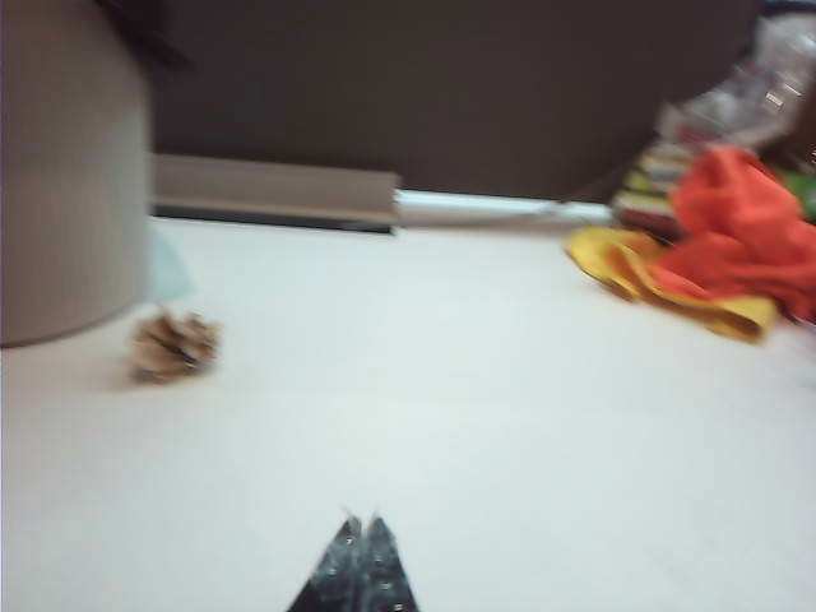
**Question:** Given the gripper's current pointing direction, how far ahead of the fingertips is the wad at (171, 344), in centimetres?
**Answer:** About 26.9 cm, forward only.

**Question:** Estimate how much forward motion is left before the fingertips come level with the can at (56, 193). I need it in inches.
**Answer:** Roughly 12.4 in ahead of the tips.

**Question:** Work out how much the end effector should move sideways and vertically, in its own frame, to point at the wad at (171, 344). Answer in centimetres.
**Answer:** It's 16.8 cm left and 15.7 cm down.

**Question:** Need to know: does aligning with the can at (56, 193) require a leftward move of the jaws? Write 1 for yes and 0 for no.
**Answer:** 1

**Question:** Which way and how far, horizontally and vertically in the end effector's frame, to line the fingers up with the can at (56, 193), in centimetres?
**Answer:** Shift 24.5 cm left and 6.3 cm down.

